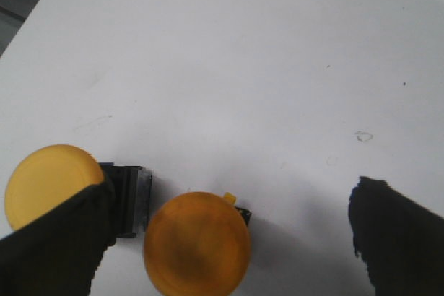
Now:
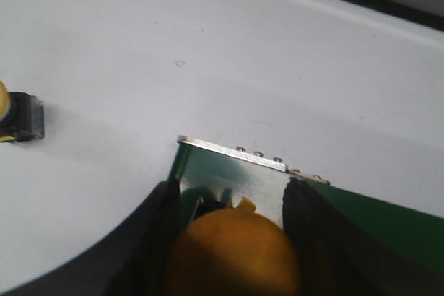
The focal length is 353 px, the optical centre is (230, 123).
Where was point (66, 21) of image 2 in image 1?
[199, 54]
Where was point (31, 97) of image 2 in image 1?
[138, 171]
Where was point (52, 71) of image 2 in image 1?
[171, 127]
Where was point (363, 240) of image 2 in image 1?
on the gripper
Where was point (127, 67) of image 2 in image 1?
[279, 134]
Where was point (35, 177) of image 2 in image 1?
[123, 292]
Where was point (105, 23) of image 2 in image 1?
[254, 62]
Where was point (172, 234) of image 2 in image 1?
on the gripper
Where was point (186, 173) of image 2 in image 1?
out of view
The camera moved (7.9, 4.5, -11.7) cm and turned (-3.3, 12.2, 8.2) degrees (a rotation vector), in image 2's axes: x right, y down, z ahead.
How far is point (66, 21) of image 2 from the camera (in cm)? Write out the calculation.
In image 1: (199, 54)
Lens distortion: small
With the camera's turn undone = (199, 54) rotated by (3.3, -12.2, -8.2) degrees = (108, 40)
Shift in x = 108 − 66 = 42 px
Pixels from centre = 108 − 230 = -122 px
Depth = (focal length × move right − pixels from centre × move ahead) ÷ shift = (353 × 7.9 − (-122) × (-11.7)) ÷ 42 = (2788.7 − 1427.4) ÷ 42 = 1361.3 ÷ 42 = 32.4 cm
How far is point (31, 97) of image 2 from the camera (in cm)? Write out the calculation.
In image 1: (138, 171)
Lens distortion: small
With the camera's turn undone = (138, 171) rotated by (3.3, -12.2, -8.2) degrees = (60, 173)
Shift in y = 173 − 97 = 76 px
Pixels from centre = 173 − 123 = 50 px
Depth = (focal length × move down − pixels from centre × move ahead) ÷ shift = (353 × 4.5 − 50 × (-11.7)) ÷ 76 = (1588.5 − (-585)) ÷ 76 = 2173.5 ÷ 76 = 28.6 cm
